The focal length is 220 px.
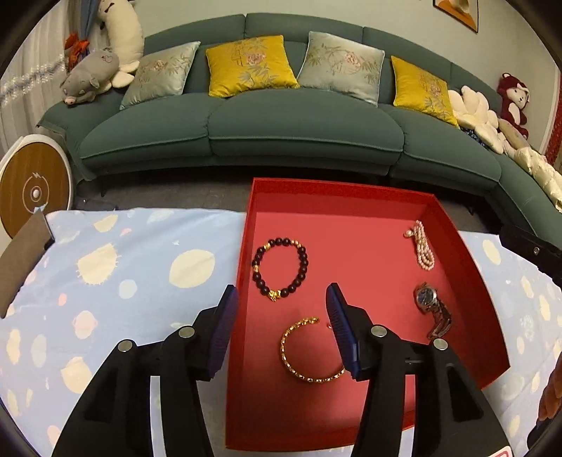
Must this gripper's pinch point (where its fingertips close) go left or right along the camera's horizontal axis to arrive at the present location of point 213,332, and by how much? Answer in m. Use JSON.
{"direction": "left", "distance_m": 0.027}

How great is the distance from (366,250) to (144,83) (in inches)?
49.78

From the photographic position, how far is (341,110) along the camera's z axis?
681mm

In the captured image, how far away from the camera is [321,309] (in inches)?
7.32

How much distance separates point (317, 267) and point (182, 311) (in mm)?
139

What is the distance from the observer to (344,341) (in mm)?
81

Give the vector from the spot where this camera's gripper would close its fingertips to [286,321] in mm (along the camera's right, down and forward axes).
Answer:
(4, 38, 46)

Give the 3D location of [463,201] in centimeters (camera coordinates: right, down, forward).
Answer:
(115.3, -22.1, 101.6)

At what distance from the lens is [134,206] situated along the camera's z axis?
855mm

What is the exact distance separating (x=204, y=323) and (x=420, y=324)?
0.653 feet

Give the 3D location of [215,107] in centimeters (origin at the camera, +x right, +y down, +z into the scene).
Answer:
(-25.2, -48.6, 68.8)

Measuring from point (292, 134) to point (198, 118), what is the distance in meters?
0.337

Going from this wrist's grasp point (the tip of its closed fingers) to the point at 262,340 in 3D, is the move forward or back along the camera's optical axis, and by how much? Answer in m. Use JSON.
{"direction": "forward", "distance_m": 0.033}

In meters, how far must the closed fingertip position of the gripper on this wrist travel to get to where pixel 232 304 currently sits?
0.035

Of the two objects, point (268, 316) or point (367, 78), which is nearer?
point (268, 316)

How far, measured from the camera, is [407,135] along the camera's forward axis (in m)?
0.657

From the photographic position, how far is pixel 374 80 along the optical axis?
0.803m

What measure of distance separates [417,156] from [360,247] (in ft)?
2.215

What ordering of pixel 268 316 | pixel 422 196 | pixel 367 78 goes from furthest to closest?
pixel 367 78
pixel 422 196
pixel 268 316

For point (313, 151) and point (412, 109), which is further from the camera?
point (412, 109)

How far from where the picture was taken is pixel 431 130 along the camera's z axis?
0.676 m

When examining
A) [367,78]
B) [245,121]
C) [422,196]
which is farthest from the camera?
[367,78]

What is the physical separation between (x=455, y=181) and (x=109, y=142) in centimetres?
150.6

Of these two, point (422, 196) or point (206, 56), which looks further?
point (206, 56)

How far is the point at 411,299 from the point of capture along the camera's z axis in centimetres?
19.2

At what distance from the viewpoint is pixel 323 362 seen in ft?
0.498

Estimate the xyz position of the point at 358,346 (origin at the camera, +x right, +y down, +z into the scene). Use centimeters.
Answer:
(2.9, 4.1, 7.1)
